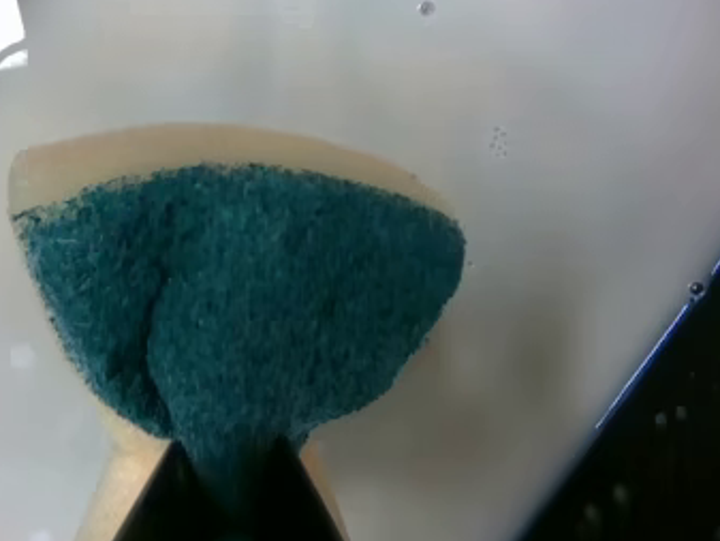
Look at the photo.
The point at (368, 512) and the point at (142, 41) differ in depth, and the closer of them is the point at (142, 41).
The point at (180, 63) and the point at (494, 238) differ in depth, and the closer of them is the point at (180, 63).
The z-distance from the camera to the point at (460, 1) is 14.8cm.
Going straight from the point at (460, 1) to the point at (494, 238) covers 5.1cm.
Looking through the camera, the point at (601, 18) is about 15.5cm away.
